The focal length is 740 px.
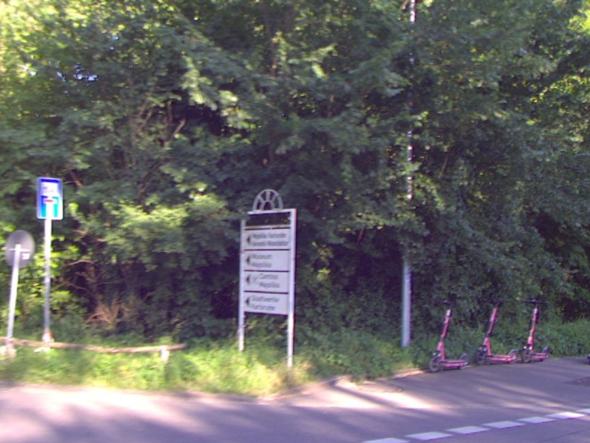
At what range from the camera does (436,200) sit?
1337cm

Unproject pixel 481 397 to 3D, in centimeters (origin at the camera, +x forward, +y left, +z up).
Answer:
(1072, -257, -238)

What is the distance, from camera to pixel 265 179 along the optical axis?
12.4 meters

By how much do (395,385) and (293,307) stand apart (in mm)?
2972

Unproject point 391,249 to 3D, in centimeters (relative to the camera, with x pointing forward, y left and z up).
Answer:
(1591, -195, -57)

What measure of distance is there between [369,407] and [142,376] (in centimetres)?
325

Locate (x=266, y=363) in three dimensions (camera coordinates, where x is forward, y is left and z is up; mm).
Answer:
(10637, 411, -1959)

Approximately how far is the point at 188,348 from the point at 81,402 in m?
3.55

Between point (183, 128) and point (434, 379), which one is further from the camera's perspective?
point (183, 128)

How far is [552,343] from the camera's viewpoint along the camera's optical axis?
1657cm

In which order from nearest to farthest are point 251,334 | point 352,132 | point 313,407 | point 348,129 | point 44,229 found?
1. point 313,407
2. point 348,129
3. point 352,132
4. point 251,334
5. point 44,229

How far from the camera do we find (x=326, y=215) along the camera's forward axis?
12413mm

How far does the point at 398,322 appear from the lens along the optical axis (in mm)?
14414

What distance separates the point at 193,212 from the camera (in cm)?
1195

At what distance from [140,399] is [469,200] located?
8.44 m

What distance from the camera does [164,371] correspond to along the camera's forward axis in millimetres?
10357

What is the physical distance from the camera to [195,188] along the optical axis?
12.4 meters

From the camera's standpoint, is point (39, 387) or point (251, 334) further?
point (251, 334)

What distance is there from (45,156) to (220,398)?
6.70 m

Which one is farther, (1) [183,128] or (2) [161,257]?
(1) [183,128]

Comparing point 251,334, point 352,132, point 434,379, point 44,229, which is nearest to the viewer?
point 352,132

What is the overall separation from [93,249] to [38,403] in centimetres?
579

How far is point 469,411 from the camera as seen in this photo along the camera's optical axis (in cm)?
948
